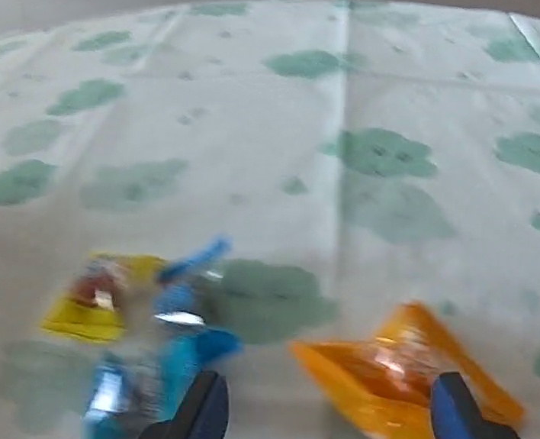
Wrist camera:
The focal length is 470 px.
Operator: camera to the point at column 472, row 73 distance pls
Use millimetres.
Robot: 324
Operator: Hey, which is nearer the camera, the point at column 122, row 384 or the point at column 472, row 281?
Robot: point at column 122, row 384
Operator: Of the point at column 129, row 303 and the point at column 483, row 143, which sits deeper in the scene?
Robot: point at column 483, row 143
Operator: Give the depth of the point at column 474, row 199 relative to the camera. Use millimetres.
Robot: 233
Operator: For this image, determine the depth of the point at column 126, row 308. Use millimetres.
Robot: 194
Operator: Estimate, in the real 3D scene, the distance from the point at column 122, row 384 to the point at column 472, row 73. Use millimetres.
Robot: 317
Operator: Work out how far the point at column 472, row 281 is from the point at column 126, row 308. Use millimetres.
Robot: 155
